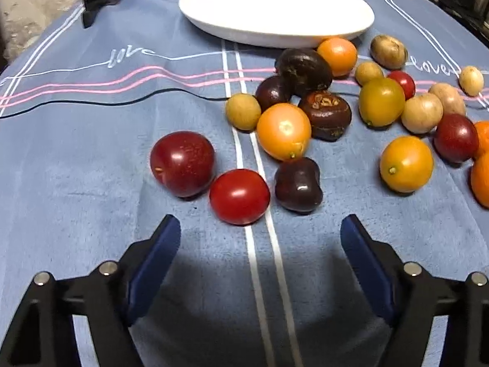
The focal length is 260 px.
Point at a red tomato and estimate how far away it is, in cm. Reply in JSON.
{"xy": [240, 196], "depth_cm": 12.9}
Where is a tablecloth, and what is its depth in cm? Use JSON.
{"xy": [73, 185], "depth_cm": 14.5}
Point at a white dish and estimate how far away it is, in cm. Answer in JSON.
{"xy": [218, 11], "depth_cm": 31.0}
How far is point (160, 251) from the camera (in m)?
0.087
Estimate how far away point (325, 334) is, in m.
0.101
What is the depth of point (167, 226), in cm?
9.9
